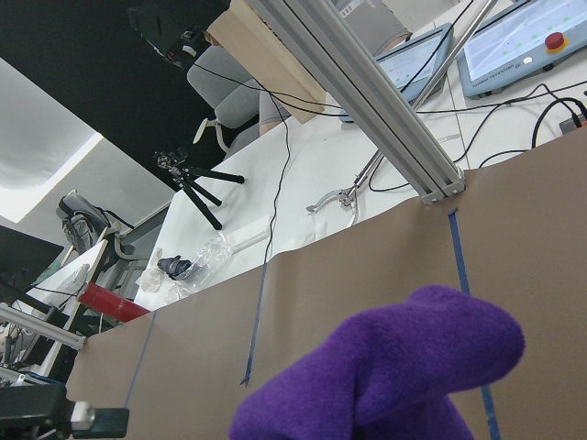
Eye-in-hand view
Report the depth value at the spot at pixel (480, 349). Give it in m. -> 0.136 metres.
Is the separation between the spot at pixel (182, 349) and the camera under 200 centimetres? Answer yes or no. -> Yes
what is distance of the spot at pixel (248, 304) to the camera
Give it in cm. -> Depth: 85.0 centimetres.
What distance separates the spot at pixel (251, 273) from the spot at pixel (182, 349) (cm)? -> Estimated: 23.0 centimetres.
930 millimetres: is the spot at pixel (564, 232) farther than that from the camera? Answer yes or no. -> No
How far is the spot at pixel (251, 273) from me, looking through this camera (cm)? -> 89.8 centimetres.
